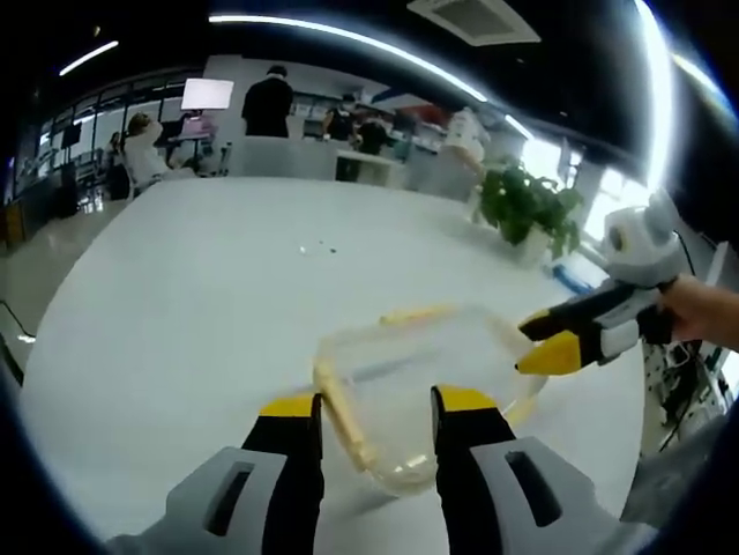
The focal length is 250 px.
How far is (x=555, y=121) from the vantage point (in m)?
2.741

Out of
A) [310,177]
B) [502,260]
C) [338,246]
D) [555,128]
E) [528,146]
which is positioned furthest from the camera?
[528,146]

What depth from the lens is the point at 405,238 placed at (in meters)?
0.549

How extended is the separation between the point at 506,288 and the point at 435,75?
172.76 inches

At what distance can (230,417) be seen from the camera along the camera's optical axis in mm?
147

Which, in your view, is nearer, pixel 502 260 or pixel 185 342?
pixel 185 342

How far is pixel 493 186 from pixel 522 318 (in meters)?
0.411

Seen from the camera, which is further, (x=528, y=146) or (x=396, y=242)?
(x=528, y=146)

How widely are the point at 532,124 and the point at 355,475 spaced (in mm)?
5335

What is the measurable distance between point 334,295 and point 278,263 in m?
0.107

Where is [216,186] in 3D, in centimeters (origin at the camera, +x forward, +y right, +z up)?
(61.6, -50.8, 29.5)

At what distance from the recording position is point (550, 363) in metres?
0.135

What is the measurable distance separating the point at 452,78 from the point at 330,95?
2.184 m

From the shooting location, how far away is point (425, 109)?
12.614ft

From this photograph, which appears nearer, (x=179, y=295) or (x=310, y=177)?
(x=179, y=295)

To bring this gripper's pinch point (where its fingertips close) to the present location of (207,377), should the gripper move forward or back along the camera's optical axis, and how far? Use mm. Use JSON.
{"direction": "forward", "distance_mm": 44}

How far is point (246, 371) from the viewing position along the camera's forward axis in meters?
0.189

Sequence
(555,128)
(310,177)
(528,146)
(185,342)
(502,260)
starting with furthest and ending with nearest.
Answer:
(528,146) → (555,128) → (310,177) → (502,260) → (185,342)

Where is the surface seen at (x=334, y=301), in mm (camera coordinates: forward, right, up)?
(307, -54, -27)

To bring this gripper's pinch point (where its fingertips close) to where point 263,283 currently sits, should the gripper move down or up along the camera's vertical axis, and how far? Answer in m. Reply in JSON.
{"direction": "up", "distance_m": 0.045}

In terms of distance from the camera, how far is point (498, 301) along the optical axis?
1.359 feet

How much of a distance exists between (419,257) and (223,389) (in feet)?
1.339

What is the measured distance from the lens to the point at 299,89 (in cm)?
329.3

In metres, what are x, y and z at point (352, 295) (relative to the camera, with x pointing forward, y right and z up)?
(0.328, -0.032, -0.021)

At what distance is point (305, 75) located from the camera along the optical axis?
10.305 feet

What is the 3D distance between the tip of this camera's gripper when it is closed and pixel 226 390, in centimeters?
14.0

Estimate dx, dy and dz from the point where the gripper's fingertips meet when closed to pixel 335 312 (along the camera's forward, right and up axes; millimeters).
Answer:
(165, -47, 11)
